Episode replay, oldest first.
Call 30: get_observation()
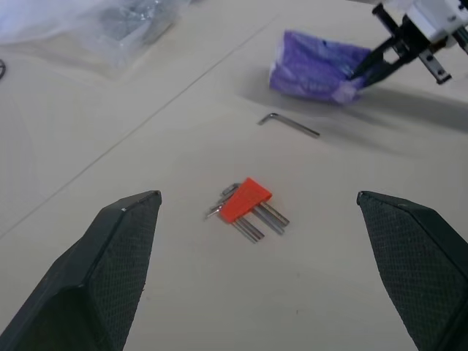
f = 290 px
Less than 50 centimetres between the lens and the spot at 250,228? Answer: yep
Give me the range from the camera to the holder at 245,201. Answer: 27 centimetres
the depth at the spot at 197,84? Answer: 42 centimetres
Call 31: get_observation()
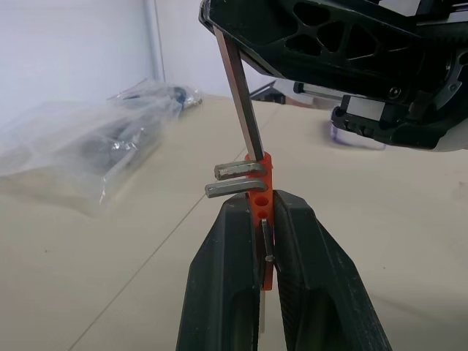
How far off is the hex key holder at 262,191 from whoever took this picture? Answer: 9 centimetres
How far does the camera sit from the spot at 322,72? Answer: 8 centimetres
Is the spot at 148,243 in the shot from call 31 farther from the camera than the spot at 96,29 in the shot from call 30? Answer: nope
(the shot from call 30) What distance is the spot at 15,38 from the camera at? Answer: 50 centimetres
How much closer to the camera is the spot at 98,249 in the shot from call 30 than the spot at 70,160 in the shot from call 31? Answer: 37 centimetres
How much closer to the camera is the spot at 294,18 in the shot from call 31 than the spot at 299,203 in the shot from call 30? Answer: 20 centimetres
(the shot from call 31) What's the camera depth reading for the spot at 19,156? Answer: 44 centimetres
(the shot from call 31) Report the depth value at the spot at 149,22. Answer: 102 centimetres
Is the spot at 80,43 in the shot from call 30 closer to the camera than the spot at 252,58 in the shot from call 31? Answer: nope
